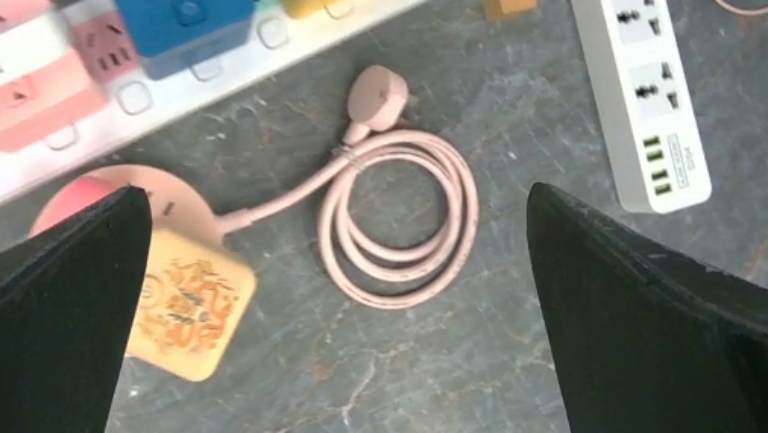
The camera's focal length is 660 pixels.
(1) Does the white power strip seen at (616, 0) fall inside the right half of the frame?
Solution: yes
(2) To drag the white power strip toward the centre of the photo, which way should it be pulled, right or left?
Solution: left
